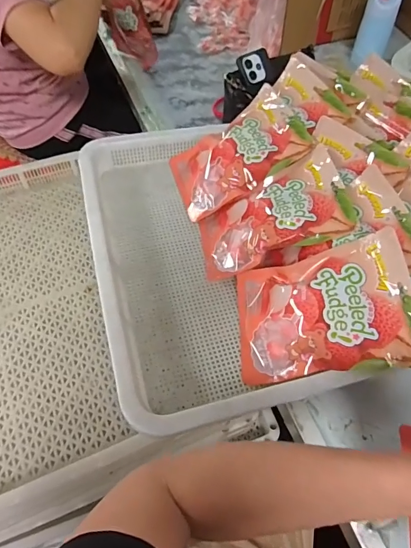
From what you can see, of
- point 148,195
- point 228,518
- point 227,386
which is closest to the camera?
point 228,518

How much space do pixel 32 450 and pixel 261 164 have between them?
1.660 feet

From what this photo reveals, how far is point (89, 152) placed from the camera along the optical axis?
2.101 feet

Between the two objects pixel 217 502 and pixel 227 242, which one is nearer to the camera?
pixel 217 502

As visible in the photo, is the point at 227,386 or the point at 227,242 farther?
the point at 227,242

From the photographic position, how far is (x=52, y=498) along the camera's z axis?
0.44 metres

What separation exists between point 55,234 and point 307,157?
435 millimetres

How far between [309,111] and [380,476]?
529 mm

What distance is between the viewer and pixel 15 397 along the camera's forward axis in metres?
0.52

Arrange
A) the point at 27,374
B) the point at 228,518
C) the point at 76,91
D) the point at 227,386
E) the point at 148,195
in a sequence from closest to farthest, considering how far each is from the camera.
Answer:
1. the point at 228,518
2. the point at 227,386
3. the point at 27,374
4. the point at 148,195
5. the point at 76,91

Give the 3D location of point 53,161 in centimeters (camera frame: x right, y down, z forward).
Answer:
(-28.8, -21.4, 75.1)

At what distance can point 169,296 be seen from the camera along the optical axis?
0.54 meters

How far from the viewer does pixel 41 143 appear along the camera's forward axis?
3.437ft

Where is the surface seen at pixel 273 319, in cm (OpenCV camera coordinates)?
(8.7, 5.7, 47.9)

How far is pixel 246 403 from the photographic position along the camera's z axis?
0.43 m

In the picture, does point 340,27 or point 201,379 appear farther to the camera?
point 340,27

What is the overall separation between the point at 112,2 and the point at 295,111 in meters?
0.53

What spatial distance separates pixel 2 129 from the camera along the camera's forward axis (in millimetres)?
995

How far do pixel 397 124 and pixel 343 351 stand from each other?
0.37 meters

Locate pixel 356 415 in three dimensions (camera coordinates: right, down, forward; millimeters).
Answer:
(201, 189, 495)

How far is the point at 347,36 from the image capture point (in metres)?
1.10

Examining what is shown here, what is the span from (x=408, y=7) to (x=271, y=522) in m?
1.32

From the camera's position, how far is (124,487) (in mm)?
286
